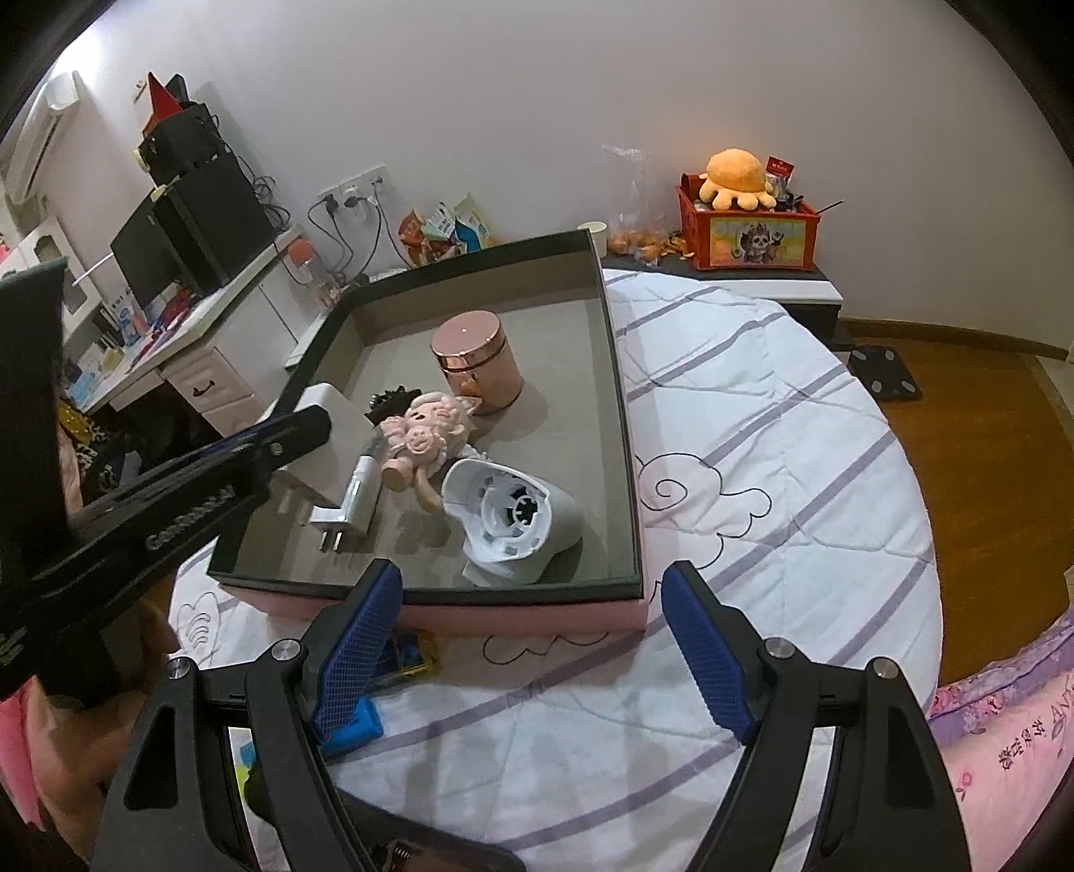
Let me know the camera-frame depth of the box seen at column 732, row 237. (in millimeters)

777

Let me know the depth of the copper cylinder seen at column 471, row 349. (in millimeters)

231

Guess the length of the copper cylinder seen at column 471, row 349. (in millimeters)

68

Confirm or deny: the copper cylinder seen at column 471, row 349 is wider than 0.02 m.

Yes.

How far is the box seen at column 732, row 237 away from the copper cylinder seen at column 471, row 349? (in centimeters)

86.9

